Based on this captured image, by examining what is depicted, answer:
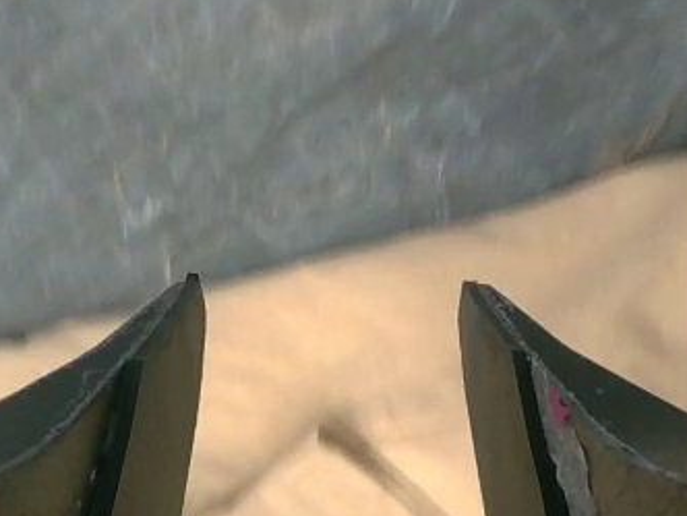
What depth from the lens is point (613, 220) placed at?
0.911 ft

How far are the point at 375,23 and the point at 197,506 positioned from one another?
8.76 inches

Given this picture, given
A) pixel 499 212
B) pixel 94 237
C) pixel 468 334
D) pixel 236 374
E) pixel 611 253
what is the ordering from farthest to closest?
pixel 94 237
pixel 236 374
pixel 499 212
pixel 611 253
pixel 468 334

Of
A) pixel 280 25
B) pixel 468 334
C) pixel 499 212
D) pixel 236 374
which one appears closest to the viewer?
pixel 468 334

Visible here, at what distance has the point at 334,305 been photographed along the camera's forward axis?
33.4 cm

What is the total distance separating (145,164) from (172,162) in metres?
0.01

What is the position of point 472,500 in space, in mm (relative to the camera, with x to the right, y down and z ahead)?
(49, 92, 316)

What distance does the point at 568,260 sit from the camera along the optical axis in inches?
11.45

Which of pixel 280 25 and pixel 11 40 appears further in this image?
pixel 11 40

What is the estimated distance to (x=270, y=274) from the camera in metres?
0.34

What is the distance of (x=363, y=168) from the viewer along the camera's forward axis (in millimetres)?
324

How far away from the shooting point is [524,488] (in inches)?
4.02

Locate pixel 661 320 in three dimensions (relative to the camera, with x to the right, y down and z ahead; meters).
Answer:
(0.100, 0.019, 0.258)

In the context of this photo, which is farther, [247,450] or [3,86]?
[3,86]

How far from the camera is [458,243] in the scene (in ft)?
1.02

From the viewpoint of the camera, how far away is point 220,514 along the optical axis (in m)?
0.36

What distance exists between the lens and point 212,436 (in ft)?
1.19

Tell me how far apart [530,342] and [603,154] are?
19.1 centimetres

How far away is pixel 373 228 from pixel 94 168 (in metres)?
0.15

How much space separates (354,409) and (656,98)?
0.545ft

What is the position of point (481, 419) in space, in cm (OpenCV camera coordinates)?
(2.2, 2.6, 13.3)

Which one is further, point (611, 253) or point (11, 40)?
point (11, 40)

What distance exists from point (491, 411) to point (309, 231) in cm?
22.1
